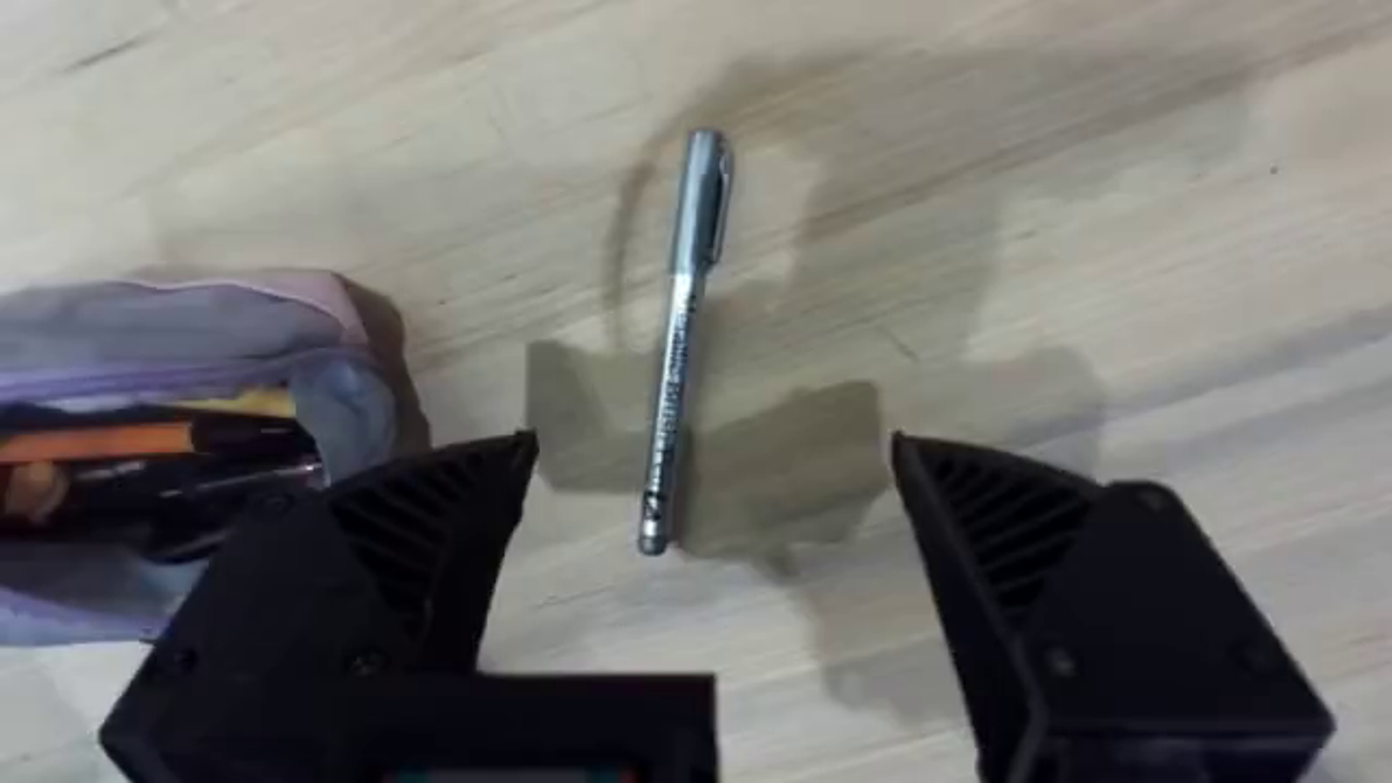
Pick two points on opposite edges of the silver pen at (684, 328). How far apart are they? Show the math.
True size: about 14.1 cm
Edges: (652, 556), (713, 129)
Apparent size = sqrt((713 - 652)^2 + (556 - 129)^2) = 431 px
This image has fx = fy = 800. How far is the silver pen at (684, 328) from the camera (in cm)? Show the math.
Depth = focal length * true size / apparent size = 800 * 14.1 / 431 = 26.2 cm
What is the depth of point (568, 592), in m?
0.290
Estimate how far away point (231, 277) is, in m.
0.276
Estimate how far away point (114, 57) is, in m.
0.266
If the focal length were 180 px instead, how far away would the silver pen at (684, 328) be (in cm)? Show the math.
Depth = focal length * true size / apparent size = 180 * 14.1 / 431 = 5.9 cm
